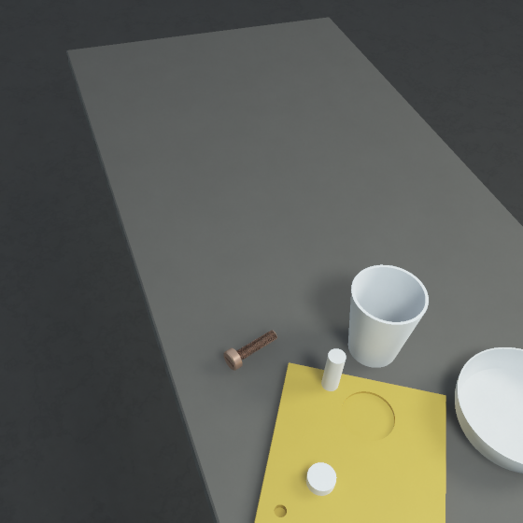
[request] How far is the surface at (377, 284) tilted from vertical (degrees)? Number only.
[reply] 7
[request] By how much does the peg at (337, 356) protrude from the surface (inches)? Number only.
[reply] 2.0
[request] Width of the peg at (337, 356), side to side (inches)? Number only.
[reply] 0.7
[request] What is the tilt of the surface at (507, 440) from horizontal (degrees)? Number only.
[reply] 0
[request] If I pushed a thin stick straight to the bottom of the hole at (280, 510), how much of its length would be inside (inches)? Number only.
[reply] 0.3
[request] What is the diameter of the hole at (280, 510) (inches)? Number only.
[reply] 0.4
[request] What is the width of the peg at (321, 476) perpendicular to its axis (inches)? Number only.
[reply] 1.0
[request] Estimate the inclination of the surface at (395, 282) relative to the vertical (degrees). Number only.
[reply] 7
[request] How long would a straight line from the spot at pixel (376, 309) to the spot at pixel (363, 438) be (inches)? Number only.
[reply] 5.7
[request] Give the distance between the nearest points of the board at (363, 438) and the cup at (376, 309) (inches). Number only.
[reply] 0.8
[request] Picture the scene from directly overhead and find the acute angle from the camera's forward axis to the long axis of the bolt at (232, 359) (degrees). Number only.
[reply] 49
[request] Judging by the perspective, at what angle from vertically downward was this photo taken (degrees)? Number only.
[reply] 43
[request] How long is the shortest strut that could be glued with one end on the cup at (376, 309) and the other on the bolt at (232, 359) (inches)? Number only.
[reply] 3.1
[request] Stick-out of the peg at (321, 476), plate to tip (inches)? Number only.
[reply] 0.4
